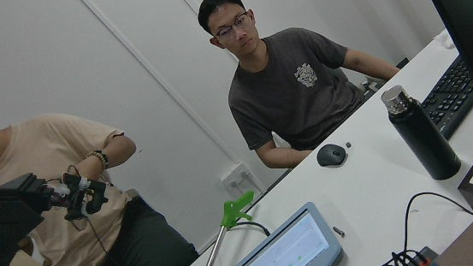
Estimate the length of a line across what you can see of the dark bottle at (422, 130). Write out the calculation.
Physical size ≈ 6.2 cm
Endpoints: (407, 142), (432, 123)
Apparent size = sqrt((432 - 407)^2 + (142 - 123)^2) = 31 px
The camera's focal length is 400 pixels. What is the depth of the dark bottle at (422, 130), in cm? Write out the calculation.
Distance = focal length * physical size / apparent size = 400 * 6.2 / 31 = 80.0 cm
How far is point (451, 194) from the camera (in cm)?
79.3
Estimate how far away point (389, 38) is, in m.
2.68
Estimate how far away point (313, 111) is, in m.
1.57
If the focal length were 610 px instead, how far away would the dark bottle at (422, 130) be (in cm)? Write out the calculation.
Distance = focal length * physical size / apparent size = 610 * 6.2 / 31 = 122.0 cm
